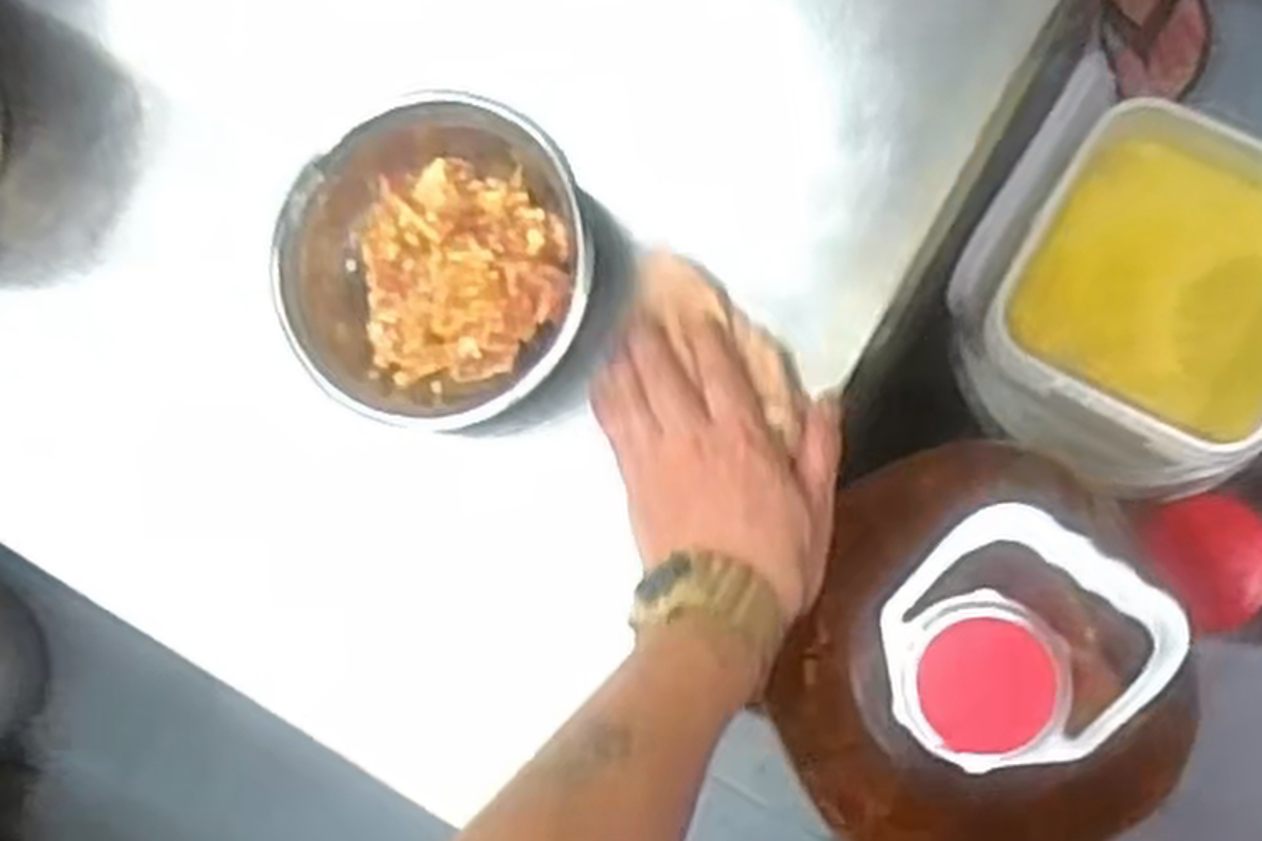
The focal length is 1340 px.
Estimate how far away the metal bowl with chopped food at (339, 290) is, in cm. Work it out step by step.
Edges: (436, 93), (436, 433)
Real size ~ 19.2 cm
Size in the image = 433 - 93 = 340 px
Depth = focal length * real size / size in the image = 1340 * 19.2 / 340 = 75.7 cm
